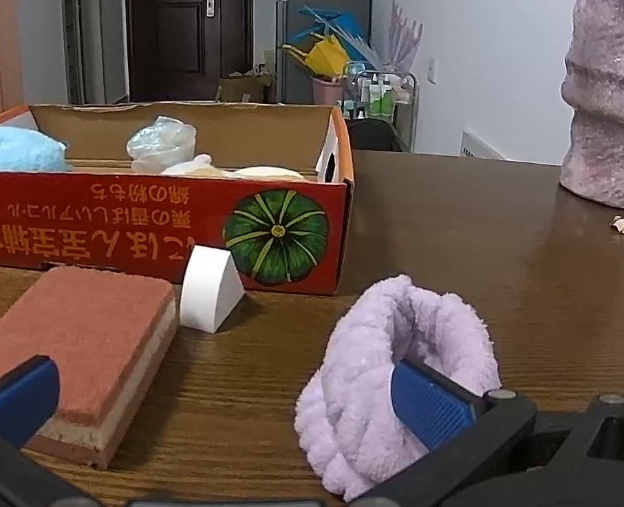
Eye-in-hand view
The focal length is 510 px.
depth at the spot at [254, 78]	4.08 m
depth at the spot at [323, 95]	2.62 m
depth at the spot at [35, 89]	2.62 m
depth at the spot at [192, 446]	0.19 m
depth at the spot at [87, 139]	0.48 m
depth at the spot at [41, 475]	0.06 m
